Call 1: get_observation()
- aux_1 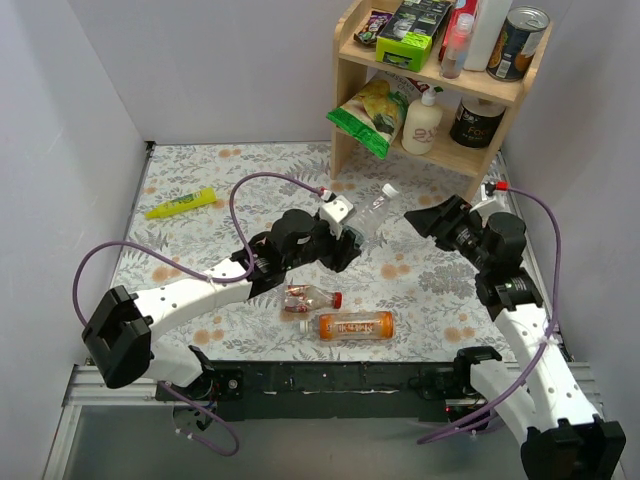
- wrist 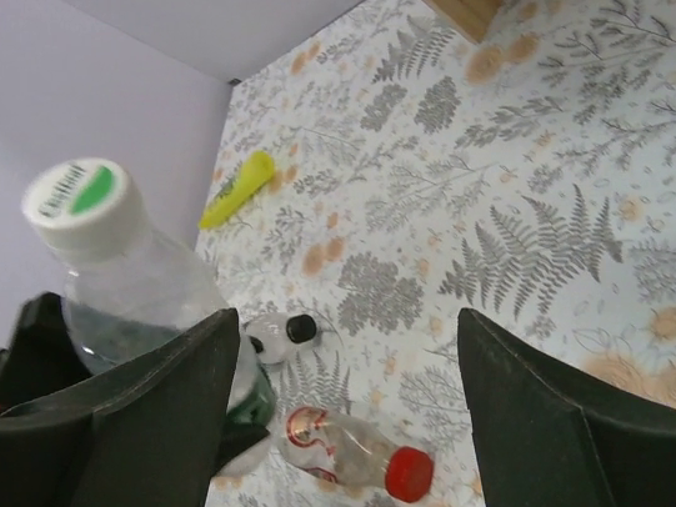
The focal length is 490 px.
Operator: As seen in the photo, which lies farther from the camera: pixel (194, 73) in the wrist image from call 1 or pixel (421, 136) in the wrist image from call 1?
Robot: pixel (194, 73) in the wrist image from call 1
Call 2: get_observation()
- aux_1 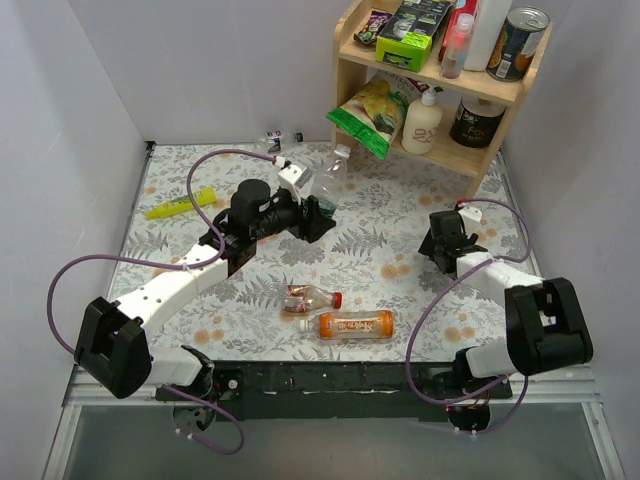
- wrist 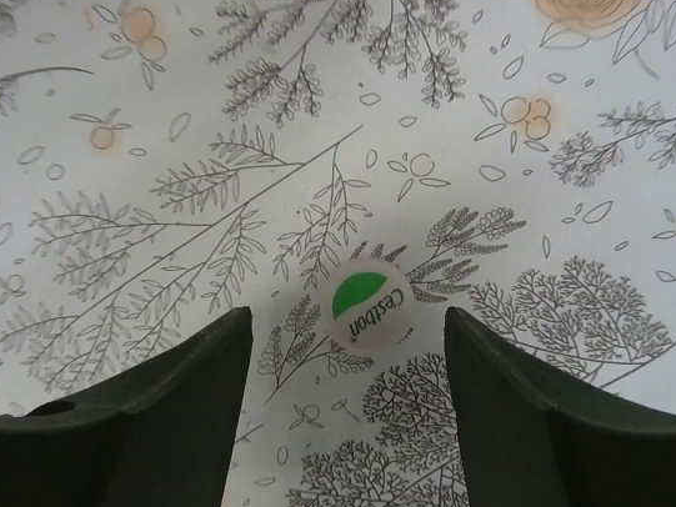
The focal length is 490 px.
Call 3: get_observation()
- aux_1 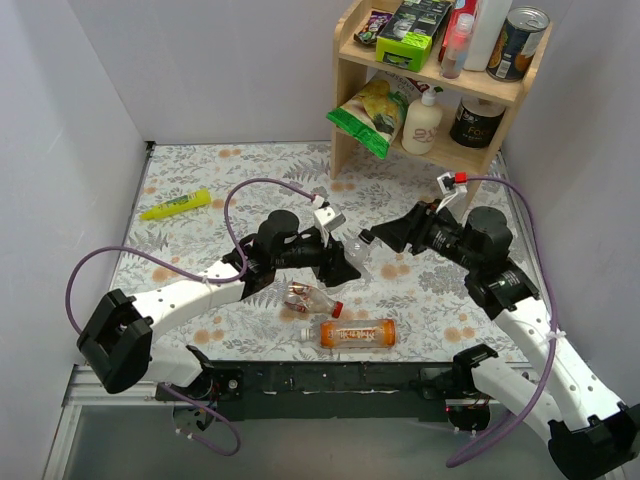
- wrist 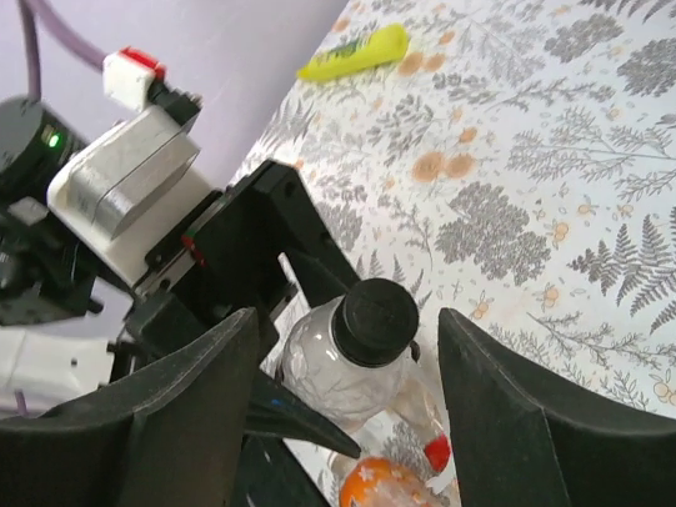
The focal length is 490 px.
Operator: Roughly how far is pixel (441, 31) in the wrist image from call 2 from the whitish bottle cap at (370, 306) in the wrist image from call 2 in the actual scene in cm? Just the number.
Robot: 9.8
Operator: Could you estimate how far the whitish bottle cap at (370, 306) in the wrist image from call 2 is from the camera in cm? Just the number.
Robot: 17.1
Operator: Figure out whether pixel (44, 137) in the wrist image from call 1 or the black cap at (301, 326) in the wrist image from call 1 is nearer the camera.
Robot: black cap at (301, 326) in the wrist image from call 1
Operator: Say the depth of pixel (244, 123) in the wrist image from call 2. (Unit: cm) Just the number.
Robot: 17.6
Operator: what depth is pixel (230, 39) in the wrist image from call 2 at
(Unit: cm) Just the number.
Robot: 17.5
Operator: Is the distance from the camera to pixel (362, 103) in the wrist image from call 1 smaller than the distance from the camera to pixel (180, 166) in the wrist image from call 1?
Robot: yes
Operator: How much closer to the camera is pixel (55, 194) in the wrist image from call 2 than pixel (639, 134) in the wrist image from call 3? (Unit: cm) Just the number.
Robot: 22.3
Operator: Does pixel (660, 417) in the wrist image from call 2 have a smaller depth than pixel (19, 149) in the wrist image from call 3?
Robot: yes
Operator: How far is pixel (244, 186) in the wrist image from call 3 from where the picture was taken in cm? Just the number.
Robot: 23.6
